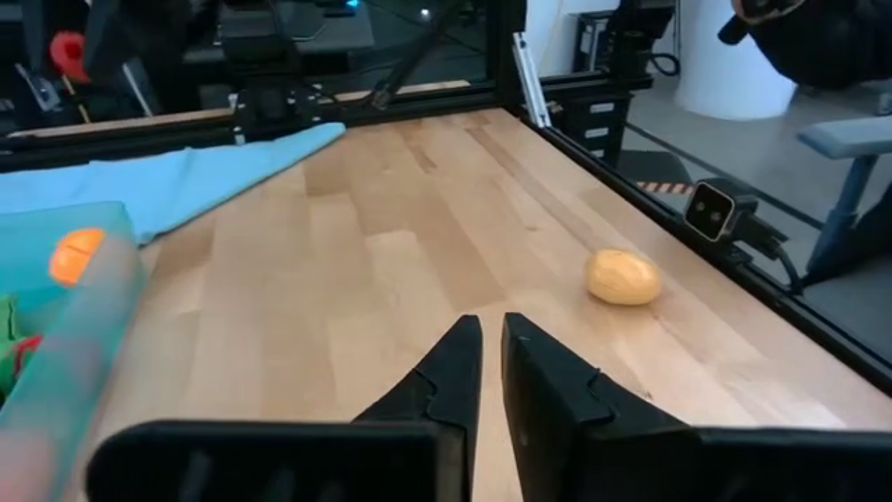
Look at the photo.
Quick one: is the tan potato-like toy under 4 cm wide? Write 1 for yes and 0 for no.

0

